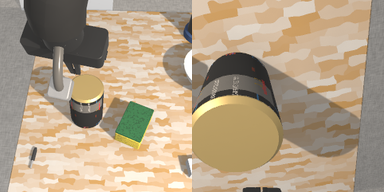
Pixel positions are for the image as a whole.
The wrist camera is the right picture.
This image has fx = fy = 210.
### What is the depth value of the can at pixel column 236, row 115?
6 inches

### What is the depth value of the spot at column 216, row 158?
6 inches

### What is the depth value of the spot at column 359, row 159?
69 inches

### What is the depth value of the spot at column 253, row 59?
9 inches

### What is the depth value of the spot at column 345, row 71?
10 inches

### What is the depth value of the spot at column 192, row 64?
9 inches

